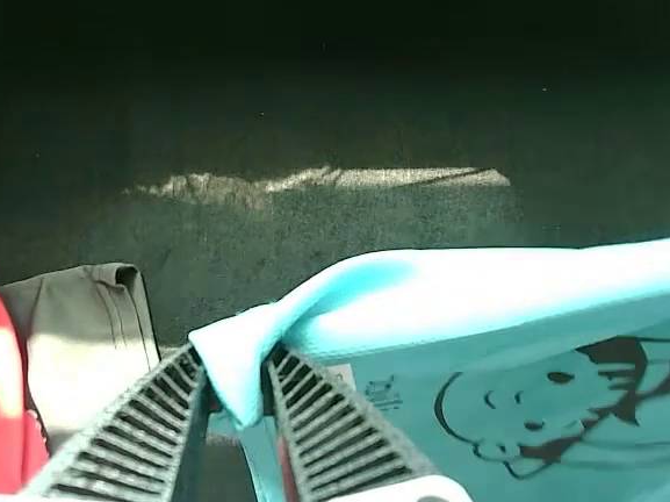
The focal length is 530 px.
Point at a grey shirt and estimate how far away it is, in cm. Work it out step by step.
Location: (81, 337)
Edge pixels: (27, 369), (154, 335)
Size in the image = √((154 − 27)² + (369 − 335)²) = 131 px
Actual size ≈ 7.3 cm
Depth = focal length × actual size ÷ size in the image = 530 × 7.3 ÷ 131 = 29.5 cm
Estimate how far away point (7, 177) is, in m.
0.355
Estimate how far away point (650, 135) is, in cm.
34.3
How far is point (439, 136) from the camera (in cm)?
35.0
